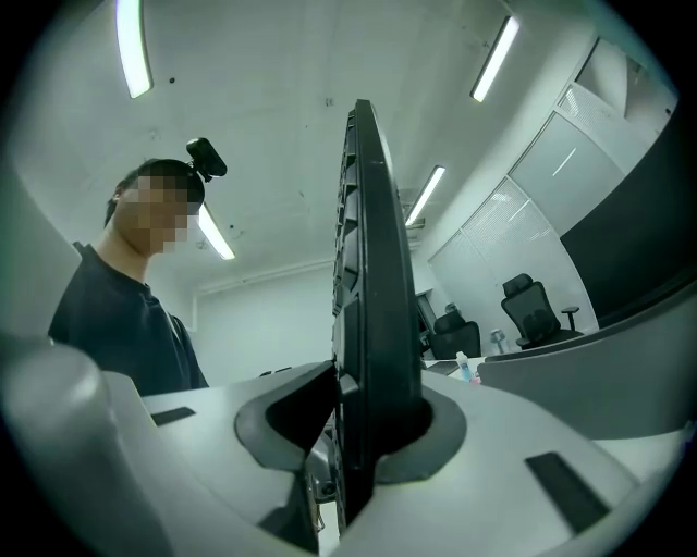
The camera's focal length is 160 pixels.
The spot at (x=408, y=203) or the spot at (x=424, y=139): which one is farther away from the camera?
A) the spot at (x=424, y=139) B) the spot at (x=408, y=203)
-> B
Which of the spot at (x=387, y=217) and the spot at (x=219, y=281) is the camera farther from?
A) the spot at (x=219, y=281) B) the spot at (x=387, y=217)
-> A
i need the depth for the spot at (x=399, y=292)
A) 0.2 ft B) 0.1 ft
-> A
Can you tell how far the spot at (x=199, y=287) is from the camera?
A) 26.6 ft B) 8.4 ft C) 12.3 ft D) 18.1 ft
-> B
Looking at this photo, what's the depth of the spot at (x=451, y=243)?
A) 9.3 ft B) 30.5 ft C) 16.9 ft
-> A
